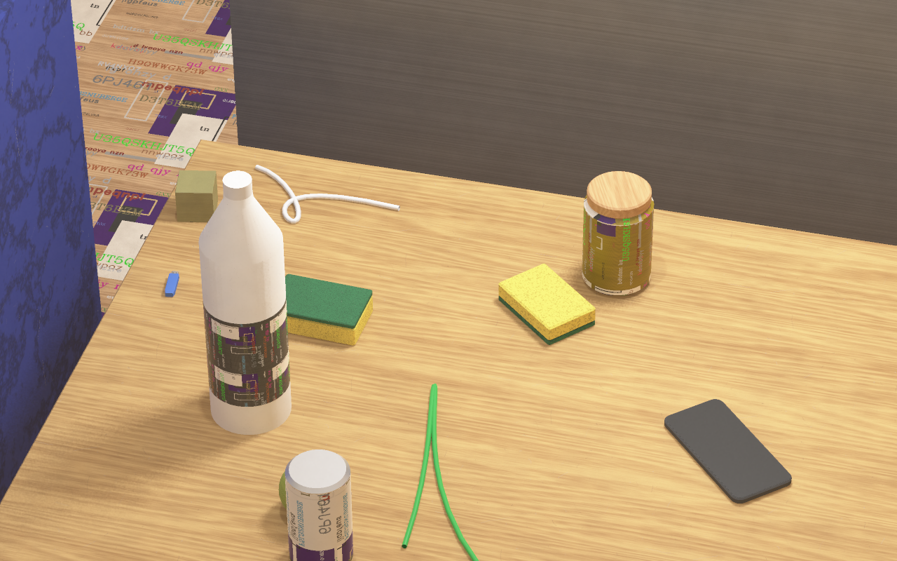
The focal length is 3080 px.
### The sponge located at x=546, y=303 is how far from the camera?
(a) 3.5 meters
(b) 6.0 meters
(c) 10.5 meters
a

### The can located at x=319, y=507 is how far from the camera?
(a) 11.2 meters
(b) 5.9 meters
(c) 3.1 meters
c

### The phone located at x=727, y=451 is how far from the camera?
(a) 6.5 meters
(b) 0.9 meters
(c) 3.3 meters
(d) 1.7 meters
c

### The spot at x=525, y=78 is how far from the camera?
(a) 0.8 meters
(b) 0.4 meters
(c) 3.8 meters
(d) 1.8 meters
c

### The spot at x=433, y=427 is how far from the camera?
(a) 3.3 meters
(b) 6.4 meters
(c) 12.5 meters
a

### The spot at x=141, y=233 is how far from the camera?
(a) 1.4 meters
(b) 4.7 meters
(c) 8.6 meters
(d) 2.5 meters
b

